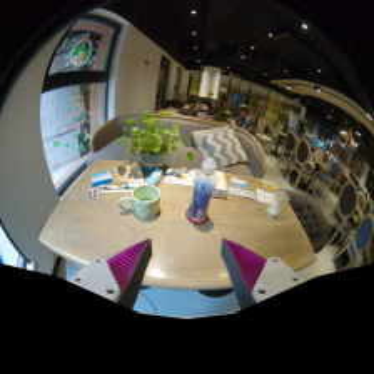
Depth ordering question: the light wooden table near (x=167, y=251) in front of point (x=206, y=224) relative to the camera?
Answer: yes
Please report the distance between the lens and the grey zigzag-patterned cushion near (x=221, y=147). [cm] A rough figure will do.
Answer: 144 centimetres
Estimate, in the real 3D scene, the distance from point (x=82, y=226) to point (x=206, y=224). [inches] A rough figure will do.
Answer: 18 inches
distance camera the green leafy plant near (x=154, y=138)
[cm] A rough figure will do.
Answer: 62 centimetres
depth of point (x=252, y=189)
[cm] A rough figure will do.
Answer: 76 centimetres
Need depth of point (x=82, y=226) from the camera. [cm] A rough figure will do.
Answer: 41 centimetres
